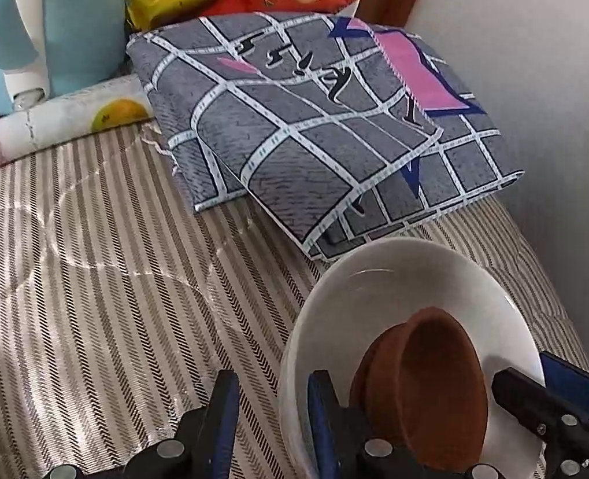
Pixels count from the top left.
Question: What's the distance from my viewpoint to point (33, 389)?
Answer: Roughly 0.117 meters from the viewpoint.

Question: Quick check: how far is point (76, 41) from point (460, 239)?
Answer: They're about 0.309 meters apart.

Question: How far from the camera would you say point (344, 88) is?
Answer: It's about 0.228 meters away.

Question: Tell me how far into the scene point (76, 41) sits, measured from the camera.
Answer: 0.186 meters from the camera.

